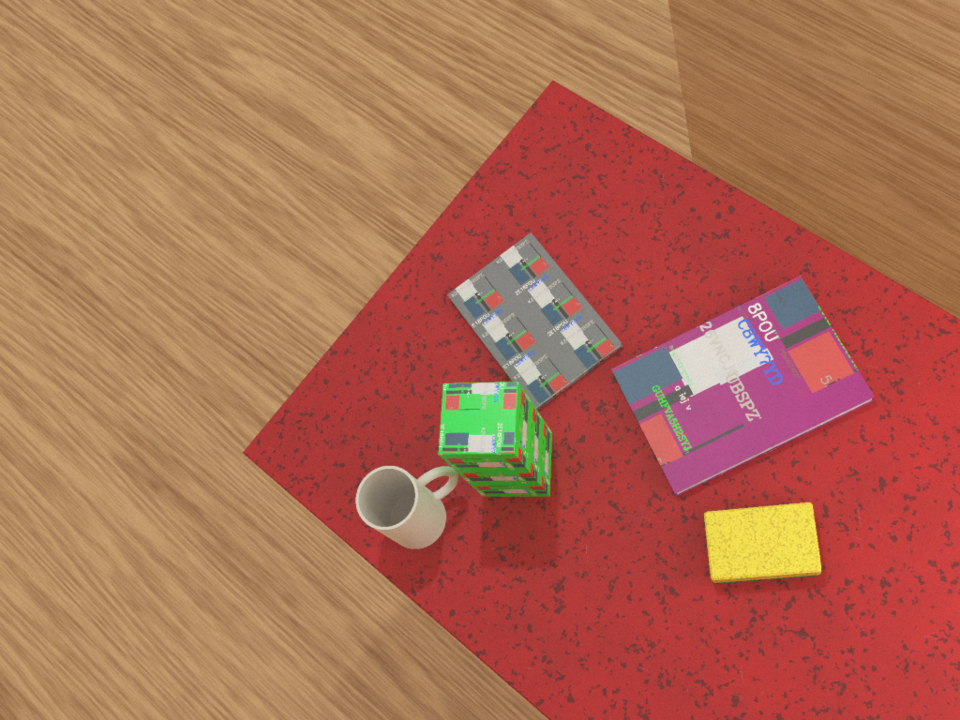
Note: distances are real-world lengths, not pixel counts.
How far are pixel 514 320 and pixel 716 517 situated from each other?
32.0cm

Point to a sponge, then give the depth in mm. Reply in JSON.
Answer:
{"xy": [762, 543], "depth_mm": 1155}

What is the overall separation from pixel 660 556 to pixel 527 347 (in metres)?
0.274

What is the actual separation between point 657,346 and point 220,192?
1328mm

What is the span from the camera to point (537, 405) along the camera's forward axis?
127.8cm

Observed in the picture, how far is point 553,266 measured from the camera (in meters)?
1.329

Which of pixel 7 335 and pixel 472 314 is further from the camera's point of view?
pixel 7 335

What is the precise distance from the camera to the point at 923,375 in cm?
119.9

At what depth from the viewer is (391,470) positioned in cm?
119.8

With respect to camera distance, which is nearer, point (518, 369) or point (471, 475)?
point (471, 475)

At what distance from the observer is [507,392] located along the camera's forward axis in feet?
3.639

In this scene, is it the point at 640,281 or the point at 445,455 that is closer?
the point at 445,455

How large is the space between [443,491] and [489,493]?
1.95 inches

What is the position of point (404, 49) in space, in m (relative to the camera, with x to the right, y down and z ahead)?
(-0.152, -0.626, 2.344)

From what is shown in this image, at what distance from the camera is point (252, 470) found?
2114 mm

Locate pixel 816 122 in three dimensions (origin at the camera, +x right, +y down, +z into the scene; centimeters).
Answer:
(45.4, -32.1, 157.2)

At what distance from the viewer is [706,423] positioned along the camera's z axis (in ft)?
4.008

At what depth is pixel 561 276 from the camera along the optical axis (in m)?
1.322
